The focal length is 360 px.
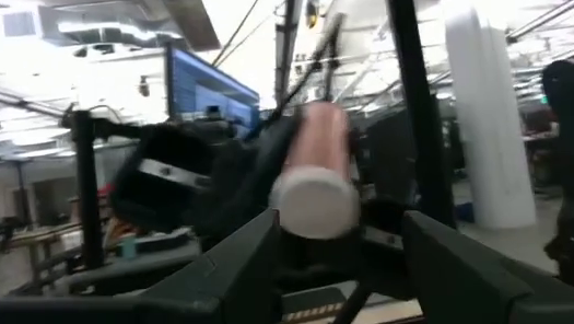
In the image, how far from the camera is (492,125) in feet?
11.683

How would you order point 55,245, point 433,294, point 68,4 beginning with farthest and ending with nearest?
point 55,245 → point 68,4 → point 433,294

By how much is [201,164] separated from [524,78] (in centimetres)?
530.5

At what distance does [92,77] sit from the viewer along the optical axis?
13.629ft

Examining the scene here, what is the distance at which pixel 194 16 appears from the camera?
3168mm

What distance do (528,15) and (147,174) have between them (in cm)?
522.7

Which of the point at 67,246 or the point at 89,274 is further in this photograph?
the point at 67,246

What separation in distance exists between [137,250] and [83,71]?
3.897 m

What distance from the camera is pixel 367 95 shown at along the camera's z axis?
4.560 metres

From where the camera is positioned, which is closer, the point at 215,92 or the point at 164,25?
the point at 215,92

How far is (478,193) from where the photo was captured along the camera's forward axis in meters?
3.766

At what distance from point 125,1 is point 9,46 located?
1163mm

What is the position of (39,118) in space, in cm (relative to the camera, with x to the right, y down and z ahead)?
(-290.7, -51.0, 434.4)

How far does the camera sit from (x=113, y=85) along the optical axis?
419.6 centimetres

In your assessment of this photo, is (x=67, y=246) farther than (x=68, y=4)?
Yes

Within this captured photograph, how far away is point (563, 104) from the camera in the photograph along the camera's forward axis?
53.9cm

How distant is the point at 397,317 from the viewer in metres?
0.617

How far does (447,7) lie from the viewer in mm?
3693

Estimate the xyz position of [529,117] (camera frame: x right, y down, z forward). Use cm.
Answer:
(315.3, -57.6, 436.6)

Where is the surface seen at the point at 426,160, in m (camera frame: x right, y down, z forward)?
(0.221, -0.003, 0.545)

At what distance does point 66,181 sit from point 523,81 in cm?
586.2

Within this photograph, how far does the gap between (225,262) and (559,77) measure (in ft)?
2.195

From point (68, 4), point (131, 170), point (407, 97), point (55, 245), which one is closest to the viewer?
point (131, 170)
